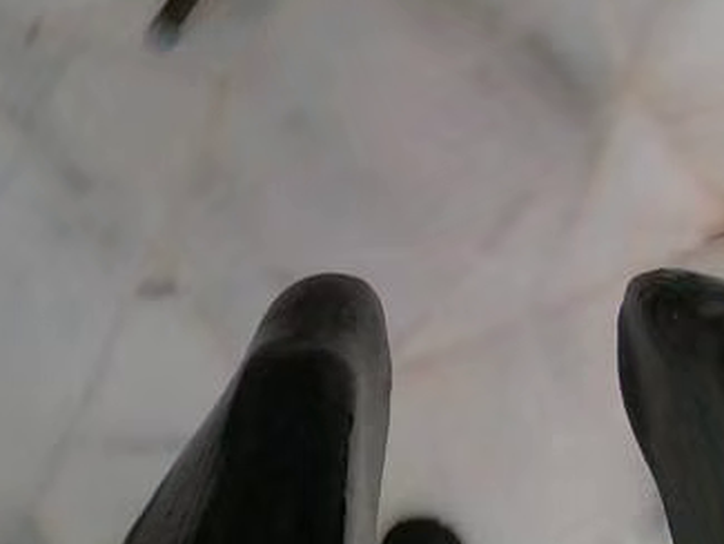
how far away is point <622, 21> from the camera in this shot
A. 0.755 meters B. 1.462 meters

A

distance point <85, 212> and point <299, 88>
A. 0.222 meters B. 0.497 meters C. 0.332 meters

A

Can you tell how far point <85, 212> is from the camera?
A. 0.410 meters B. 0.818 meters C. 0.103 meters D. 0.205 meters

B

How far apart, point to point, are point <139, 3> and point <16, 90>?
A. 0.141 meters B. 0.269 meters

A

